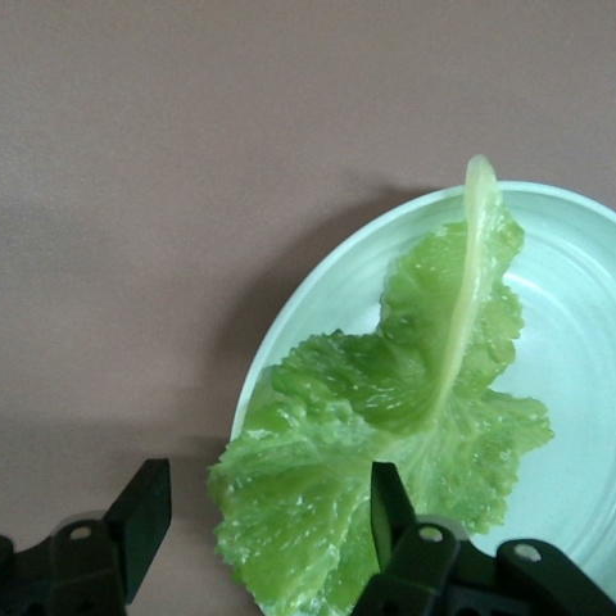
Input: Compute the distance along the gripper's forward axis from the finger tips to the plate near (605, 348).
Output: about 4.7 cm
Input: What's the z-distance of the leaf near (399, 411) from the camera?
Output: about 17.4 cm
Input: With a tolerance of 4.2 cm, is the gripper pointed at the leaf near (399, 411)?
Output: no
